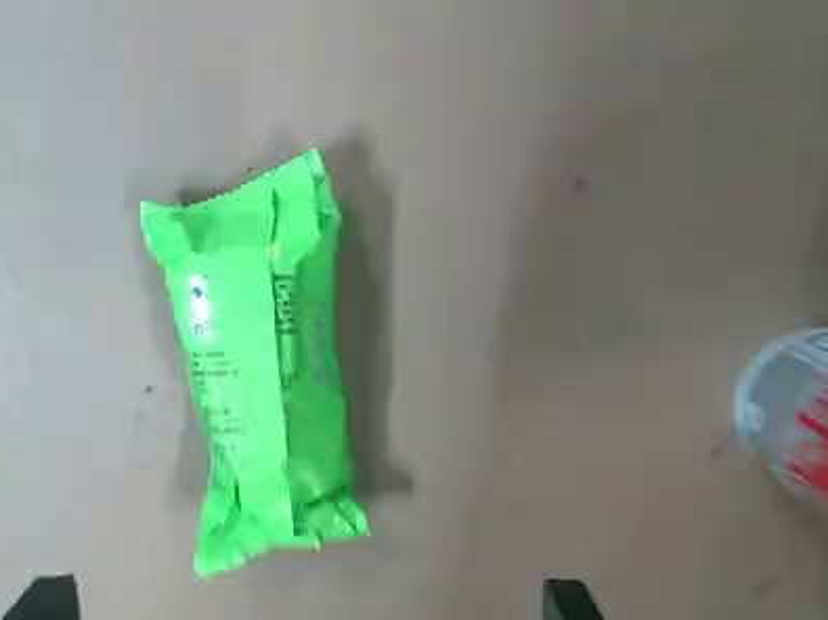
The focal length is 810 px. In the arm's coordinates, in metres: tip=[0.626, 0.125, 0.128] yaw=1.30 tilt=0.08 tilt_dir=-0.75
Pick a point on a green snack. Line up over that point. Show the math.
Green snack: at (244, 258)
Where the gripper would land: (348, 415)
Error right in the picture ≈ -0.027 m
Error up in the picture ≈ 0.054 m
Picture right, in the arm's axes = (cos(yaw), sin(yaw)) = (cos(1.30), sin(1.30)) = (0.267, 0.964)
Picture up, in the arm's axes = (-sin(yaw), cos(yaw)) = (-0.964, 0.267)
Move = error right · picture right + error up · picture up = -0.027 · (0.267, 0.964) + 0.054 · (-0.964, 0.267) = (-0.059, -0.012) m
New position = tip + move = (0.626, 0.125) + (-0.059, -0.012) = (0.567, 0.113) m
Length of the move = √((-0.059)² + (-0.012)²) = 0.060 m
Lined up before moving (within 0.02 m)? 0.060 ≥ 0.02, so no
